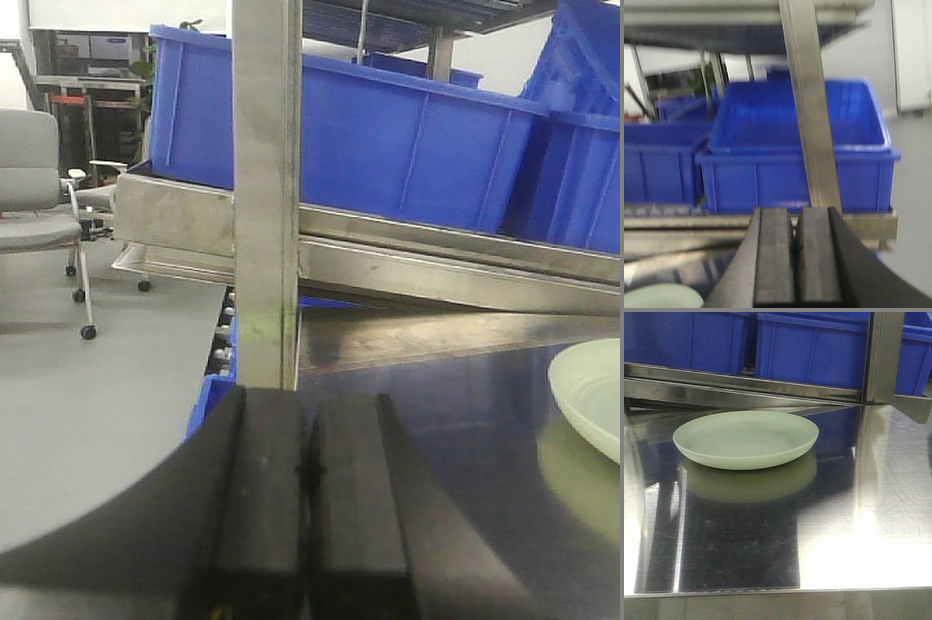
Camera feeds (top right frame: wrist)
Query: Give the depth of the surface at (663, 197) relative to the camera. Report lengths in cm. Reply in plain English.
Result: The camera is separated from the surface at (663, 197) by 83.4 cm.
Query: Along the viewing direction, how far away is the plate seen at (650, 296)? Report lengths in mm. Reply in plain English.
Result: Measured from the camera, the plate seen at (650, 296) is 570 mm away.
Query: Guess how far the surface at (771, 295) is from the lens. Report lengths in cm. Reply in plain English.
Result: Relative to the camera, the surface at (771, 295) sits at a depth of 7.8 cm.
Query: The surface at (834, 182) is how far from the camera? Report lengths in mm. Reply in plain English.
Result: Relative to the camera, the surface at (834, 182) sits at a depth of 641 mm.
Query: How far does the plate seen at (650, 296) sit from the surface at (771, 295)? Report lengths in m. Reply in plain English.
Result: The straight-line distance between the surface at (771, 295) and the plate seen at (650, 296) is 0.577 m.
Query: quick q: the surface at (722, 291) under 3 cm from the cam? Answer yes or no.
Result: no
